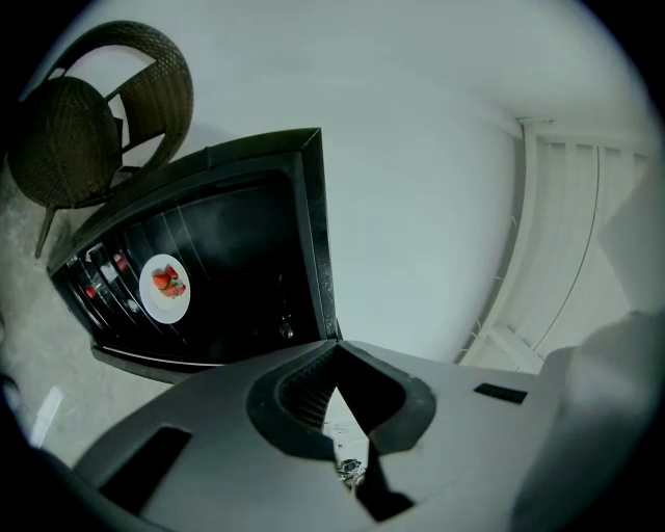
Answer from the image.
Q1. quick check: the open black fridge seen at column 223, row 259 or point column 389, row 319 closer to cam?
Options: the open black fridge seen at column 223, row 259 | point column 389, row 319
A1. the open black fridge seen at column 223, row 259

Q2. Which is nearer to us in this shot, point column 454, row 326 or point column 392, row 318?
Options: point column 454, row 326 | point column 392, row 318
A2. point column 392, row 318

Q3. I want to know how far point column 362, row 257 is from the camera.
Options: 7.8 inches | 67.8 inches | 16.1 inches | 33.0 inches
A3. 33.0 inches

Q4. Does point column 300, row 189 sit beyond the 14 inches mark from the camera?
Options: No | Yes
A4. No

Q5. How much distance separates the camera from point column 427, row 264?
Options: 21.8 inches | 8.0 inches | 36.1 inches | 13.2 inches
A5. 36.1 inches

